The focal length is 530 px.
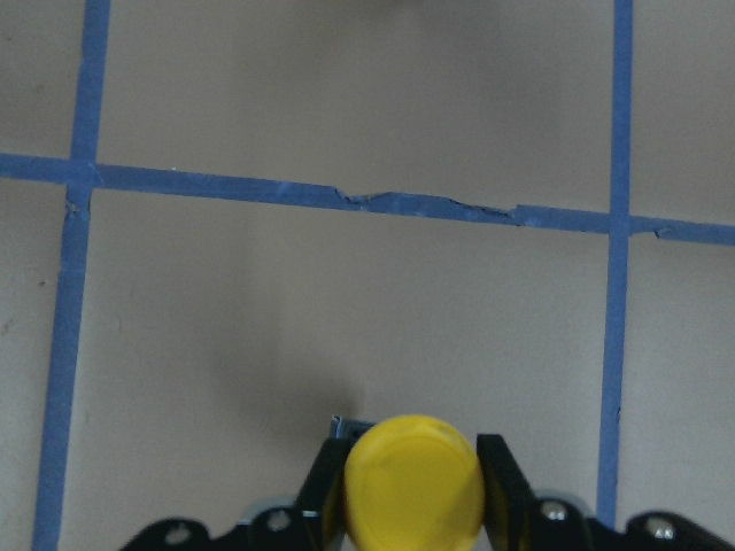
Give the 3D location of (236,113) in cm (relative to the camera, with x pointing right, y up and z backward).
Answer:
(-5.7, 7.0, -22.7)

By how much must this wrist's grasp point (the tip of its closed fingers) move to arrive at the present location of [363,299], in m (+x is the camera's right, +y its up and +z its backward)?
(-0.015, 0.048, -0.073)

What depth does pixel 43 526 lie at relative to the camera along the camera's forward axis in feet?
0.688

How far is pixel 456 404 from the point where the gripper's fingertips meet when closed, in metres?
0.083

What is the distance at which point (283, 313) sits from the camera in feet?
0.747

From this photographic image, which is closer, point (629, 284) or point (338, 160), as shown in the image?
point (338, 160)

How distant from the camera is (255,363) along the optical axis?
0.225 m

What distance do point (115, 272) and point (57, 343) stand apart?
36 millimetres

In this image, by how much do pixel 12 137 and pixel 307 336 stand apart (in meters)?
0.143

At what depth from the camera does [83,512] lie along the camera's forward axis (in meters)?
0.212

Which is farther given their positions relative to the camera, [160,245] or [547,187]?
[547,187]

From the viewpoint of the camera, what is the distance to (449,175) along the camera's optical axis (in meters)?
0.242

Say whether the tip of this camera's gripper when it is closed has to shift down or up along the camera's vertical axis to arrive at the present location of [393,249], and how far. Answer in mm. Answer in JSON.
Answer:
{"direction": "up", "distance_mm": 70}

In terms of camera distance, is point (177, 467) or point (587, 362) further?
point (587, 362)

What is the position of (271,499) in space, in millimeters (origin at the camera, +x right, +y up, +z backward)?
(-41, -93, -224)

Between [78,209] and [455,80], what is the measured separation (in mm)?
171

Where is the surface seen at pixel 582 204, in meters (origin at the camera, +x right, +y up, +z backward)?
(0.101, 0.034, -0.252)

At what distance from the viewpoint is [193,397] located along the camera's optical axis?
221 mm

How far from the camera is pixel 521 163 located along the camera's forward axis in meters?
0.248

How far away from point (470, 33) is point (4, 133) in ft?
0.665

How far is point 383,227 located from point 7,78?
0.163m

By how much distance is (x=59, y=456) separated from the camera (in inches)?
8.33

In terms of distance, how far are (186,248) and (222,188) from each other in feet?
0.096

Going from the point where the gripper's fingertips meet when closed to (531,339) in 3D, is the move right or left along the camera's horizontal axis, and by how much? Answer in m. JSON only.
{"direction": "right", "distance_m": 0.062}

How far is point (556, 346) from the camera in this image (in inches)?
9.75
